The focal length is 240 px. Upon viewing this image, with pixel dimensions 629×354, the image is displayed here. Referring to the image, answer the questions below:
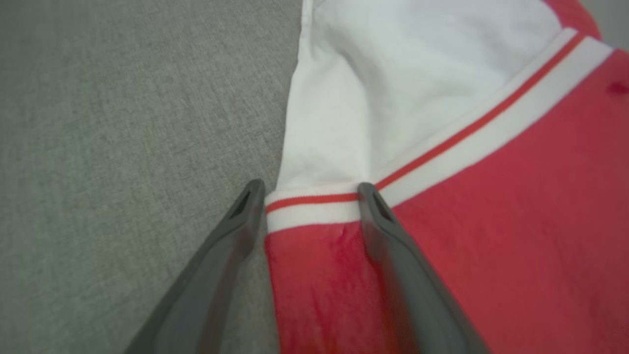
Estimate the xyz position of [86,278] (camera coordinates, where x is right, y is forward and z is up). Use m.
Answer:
(-0.077, 0.078, -0.035)

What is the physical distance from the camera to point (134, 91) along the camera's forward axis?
105mm

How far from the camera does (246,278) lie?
89 millimetres

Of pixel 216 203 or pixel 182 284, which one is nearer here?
pixel 182 284

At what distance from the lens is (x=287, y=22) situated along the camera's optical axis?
14.1cm

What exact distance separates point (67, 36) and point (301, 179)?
13.2 cm

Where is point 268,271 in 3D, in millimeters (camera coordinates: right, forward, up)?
(-17, 93, -37)

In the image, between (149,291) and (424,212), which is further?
(424,212)

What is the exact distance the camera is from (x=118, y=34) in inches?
4.47

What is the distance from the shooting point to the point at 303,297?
0.087m

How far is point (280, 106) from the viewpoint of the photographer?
0.385ft

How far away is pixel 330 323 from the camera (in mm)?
83

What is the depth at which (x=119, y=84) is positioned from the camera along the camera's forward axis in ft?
0.343

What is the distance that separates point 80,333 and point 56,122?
0.082m

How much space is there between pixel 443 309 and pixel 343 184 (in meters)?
0.057

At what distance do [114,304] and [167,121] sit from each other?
0.233 ft

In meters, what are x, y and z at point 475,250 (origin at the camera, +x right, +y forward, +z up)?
(0.066, 0.096, -0.031)

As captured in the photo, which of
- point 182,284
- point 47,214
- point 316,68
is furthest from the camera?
point 316,68

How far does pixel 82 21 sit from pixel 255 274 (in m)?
0.148

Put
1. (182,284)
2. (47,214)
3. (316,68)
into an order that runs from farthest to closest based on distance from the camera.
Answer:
1. (316,68)
2. (47,214)
3. (182,284)

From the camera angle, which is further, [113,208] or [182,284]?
[113,208]

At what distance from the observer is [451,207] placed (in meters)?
0.103
